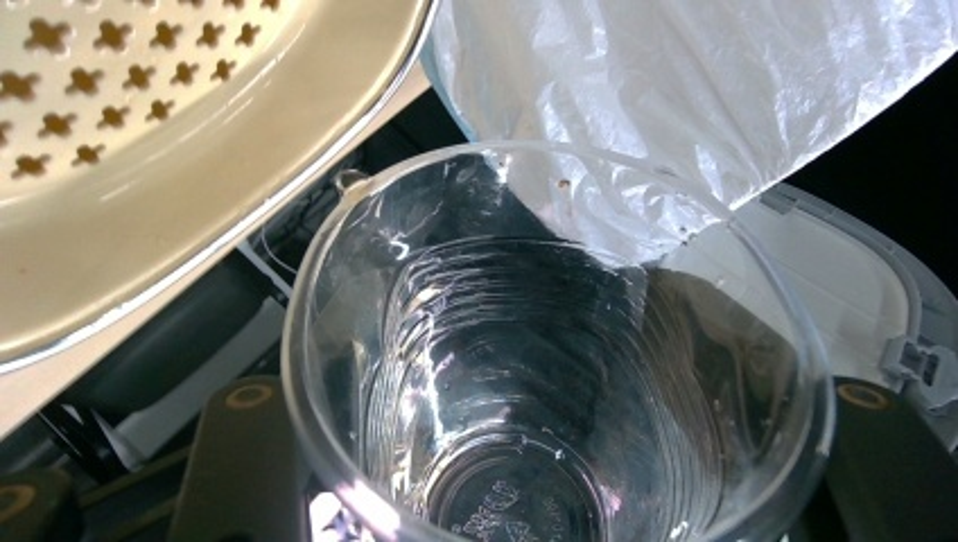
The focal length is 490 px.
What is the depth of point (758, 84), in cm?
16.5
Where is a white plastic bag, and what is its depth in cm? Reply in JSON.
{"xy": [717, 86], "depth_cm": 17.1}
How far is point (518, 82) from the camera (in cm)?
19.2
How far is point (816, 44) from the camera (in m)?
0.153
